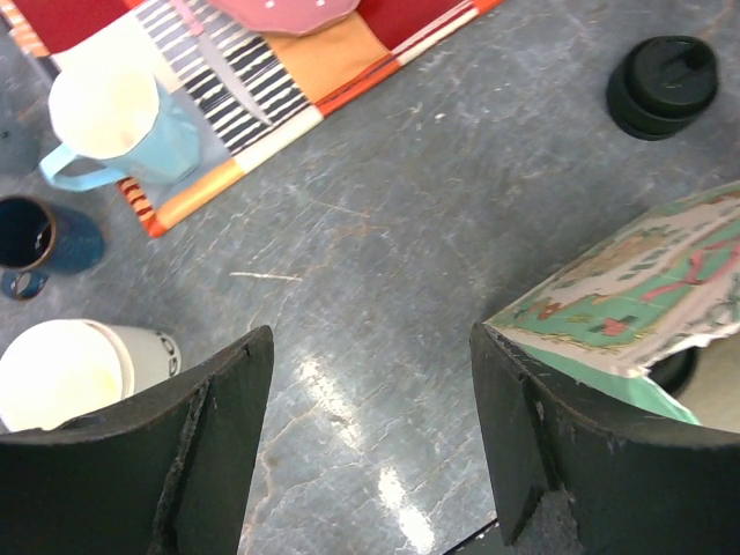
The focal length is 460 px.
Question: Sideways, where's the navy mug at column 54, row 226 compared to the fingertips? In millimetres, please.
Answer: 259 left

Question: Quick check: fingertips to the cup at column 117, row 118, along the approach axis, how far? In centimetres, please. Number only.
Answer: 22.4

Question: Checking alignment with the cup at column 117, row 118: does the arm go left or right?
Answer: left

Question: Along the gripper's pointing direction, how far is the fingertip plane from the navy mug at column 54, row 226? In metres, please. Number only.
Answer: 0.185

